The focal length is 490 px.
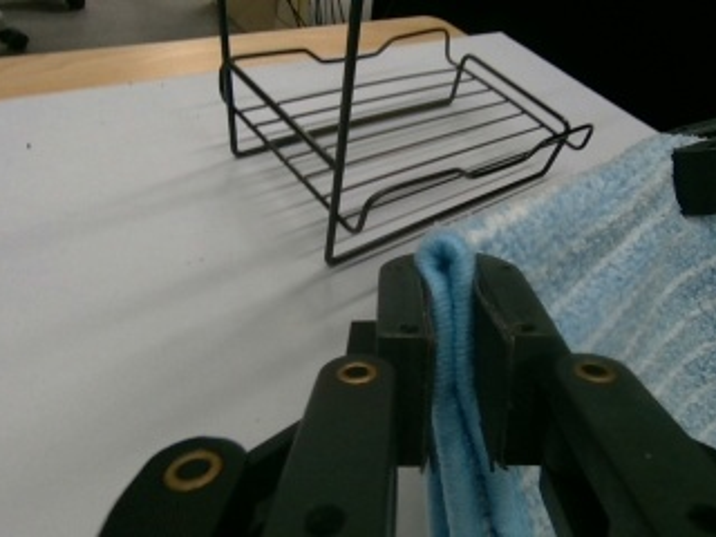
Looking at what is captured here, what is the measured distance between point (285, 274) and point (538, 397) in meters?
0.195

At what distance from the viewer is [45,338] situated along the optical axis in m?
0.211

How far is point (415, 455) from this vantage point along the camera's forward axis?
0.079 metres

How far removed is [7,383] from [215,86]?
0.813ft

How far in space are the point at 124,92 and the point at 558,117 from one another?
30.5cm

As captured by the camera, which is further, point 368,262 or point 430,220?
point 430,220

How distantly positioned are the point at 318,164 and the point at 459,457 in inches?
10.31

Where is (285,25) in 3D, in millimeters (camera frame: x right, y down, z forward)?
(-232, -786, 1589)

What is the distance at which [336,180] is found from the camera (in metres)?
0.216

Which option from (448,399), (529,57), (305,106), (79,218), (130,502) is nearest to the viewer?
(130,502)

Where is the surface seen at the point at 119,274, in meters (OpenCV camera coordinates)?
(-0.113, 0.003, 0.240)

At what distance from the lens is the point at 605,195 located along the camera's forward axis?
0.396 ft

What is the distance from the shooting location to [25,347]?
20.8 cm

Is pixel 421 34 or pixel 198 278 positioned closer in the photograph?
pixel 198 278

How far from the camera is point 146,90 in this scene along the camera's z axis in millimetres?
348

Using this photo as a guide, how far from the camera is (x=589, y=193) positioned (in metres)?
0.118

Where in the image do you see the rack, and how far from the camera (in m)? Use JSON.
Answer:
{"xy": [390, 124], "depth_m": 0.371}

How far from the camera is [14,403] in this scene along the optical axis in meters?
0.192
